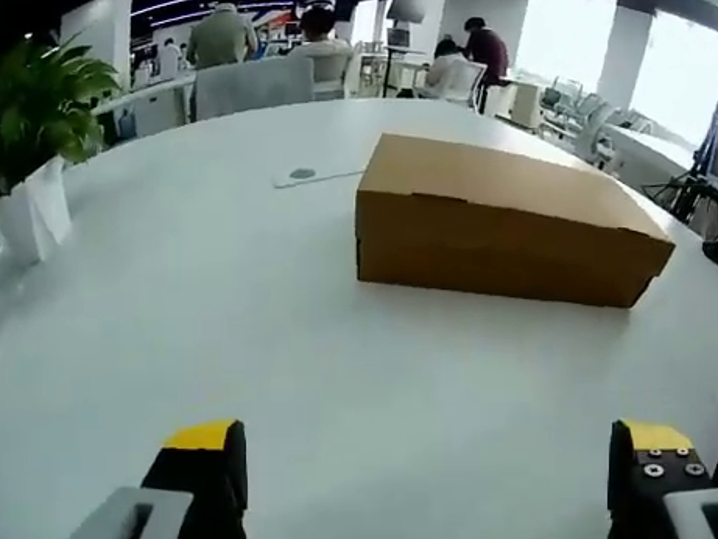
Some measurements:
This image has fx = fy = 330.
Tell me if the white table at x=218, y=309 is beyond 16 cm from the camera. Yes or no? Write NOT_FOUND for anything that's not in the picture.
yes
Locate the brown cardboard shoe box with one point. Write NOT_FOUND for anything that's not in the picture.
x=506, y=221
